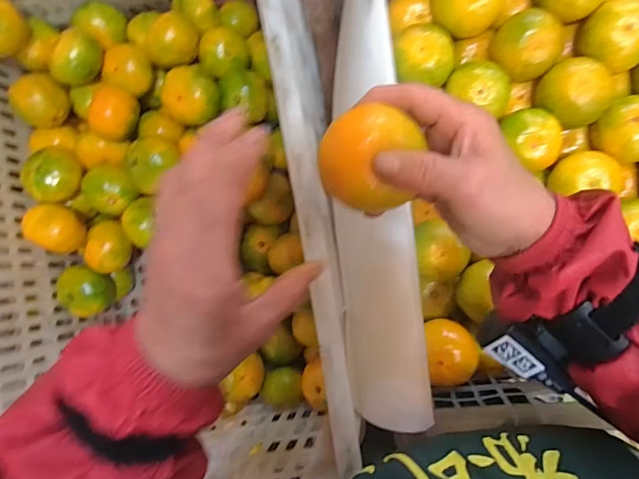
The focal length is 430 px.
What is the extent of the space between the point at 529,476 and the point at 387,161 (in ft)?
0.653

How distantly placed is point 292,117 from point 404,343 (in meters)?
0.201

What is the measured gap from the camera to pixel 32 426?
239 mm

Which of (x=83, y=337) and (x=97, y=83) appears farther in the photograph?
(x=97, y=83)

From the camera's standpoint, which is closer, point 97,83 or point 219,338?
point 219,338

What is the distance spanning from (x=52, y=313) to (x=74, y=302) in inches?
1.97

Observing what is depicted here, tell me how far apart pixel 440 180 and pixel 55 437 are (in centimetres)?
24.9

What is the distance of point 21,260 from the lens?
581 millimetres

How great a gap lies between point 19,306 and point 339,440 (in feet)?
1.476

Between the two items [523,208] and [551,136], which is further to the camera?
[551,136]

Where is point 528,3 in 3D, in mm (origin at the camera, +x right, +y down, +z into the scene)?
(219, -246, 438)

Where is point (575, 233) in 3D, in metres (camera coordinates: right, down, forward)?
(0.147, -0.003, 0.240)

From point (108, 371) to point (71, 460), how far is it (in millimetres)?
48

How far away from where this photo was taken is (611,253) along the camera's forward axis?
222mm

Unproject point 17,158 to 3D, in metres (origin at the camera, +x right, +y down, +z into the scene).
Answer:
(-0.411, -0.111, 0.614)

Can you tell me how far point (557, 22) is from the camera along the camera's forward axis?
1.334 ft

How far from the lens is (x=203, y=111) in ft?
1.735

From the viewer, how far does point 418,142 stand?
0.866 ft

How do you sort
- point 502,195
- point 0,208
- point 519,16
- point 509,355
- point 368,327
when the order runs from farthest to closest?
point 0,208
point 519,16
point 368,327
point 509,355
point 502,195

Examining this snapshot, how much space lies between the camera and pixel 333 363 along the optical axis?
319mm

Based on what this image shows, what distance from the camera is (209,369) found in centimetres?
24.0

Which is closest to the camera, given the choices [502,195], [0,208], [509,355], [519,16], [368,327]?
[502,195]

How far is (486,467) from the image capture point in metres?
0.249
